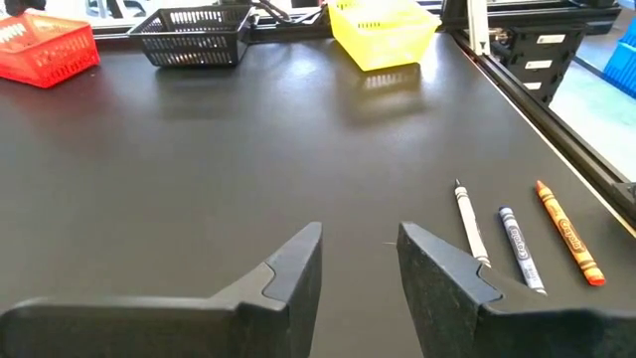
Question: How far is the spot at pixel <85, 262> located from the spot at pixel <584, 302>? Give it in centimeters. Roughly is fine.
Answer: It's about 34 centimeters.

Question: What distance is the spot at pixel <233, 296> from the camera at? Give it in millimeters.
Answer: About 60 millimeters.

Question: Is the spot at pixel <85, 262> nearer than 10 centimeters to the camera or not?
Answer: no

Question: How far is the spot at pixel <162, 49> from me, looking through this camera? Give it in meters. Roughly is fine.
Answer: About 0.44 meters from the camera.

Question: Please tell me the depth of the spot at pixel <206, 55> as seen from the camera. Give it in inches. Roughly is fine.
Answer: The depth is 18 inches.

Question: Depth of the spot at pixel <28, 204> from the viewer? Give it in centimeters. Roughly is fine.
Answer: Estimated at 28 centimeters.

